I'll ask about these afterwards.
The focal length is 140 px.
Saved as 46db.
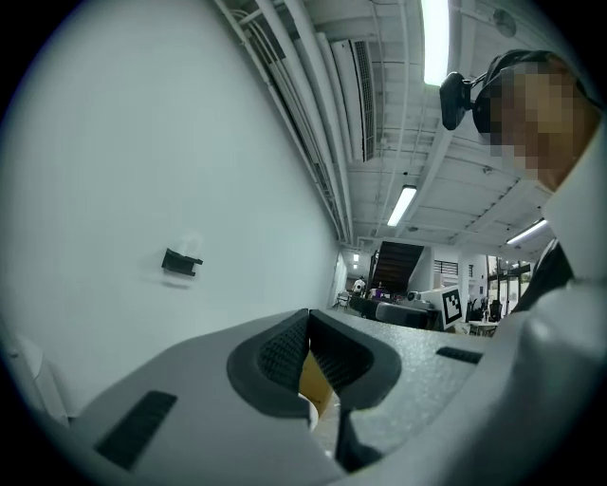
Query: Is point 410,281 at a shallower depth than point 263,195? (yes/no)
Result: No.
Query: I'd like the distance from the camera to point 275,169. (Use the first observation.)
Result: 4.0 ft.
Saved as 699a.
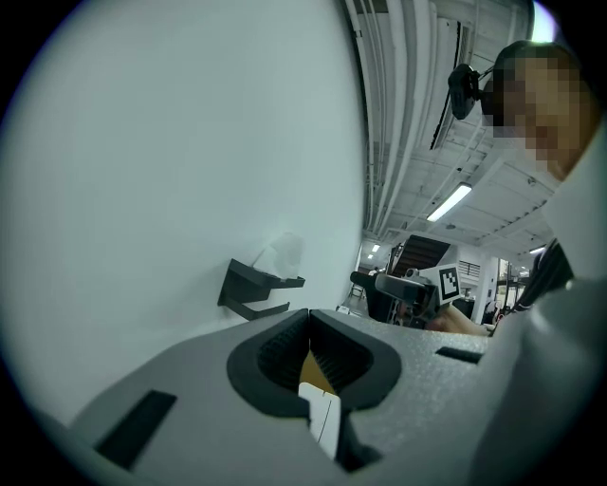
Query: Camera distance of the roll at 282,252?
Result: 1.0 ft.
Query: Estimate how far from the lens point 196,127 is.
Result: 0.4 ft.
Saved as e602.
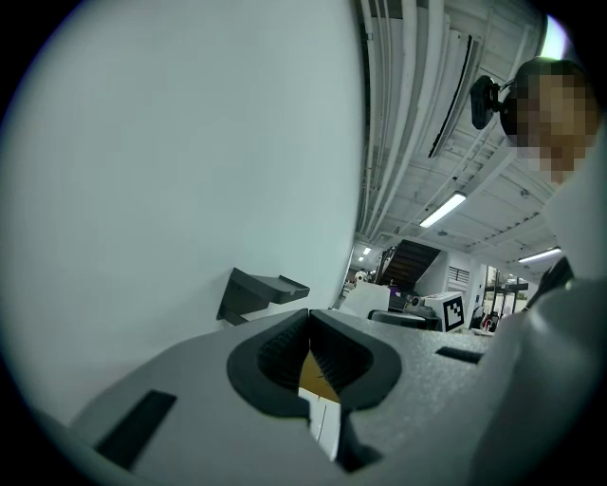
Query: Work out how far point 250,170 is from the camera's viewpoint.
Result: 0.6 ft.
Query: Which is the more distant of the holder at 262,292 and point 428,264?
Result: Point 428,264.
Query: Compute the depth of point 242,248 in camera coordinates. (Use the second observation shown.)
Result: 0.9 ft.
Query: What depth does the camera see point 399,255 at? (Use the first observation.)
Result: 12.5 ft.
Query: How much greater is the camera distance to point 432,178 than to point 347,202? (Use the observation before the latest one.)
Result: 2.0 ft.
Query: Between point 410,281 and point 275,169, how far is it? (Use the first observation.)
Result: 17.5 ft.
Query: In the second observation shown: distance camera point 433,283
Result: 0.6 ft.
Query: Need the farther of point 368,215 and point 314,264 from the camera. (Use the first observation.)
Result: Point 368,215.
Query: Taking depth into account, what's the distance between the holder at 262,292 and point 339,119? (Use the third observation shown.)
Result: 2.2 ft.
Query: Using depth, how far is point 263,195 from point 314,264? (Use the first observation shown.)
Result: 5.7 ft.
